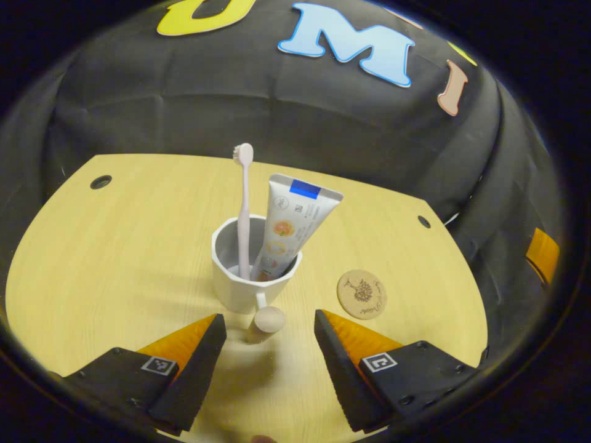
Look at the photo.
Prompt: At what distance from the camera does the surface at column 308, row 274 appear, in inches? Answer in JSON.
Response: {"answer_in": 12.4}

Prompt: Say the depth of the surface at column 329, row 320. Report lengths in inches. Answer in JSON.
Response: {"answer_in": 5.0}

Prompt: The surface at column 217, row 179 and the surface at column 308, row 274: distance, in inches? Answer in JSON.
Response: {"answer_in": 13.0}

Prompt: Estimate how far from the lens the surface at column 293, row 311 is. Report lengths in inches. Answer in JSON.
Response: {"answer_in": 10.1}

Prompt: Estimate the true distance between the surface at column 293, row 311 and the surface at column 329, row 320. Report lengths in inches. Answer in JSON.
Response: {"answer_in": 5.8}

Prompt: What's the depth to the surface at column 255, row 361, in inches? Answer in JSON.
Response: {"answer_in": 7.3}

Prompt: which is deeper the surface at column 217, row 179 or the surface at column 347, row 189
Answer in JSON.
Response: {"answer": "surface at column 347, row 189"}

